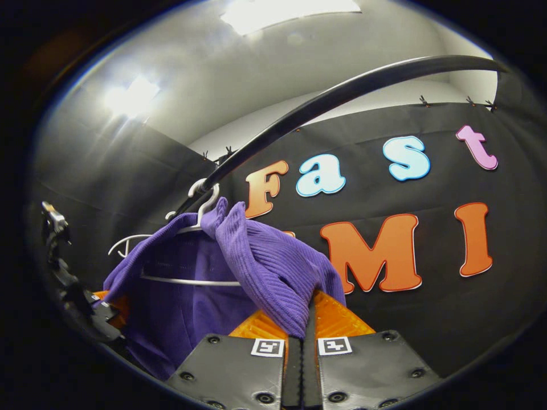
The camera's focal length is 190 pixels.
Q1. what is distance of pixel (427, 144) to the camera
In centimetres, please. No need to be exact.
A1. Roughly 56 cm from the viewpoint.

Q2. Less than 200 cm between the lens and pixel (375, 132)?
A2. Yes

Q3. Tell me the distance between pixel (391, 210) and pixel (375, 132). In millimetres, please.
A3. I'd say 470 mm.

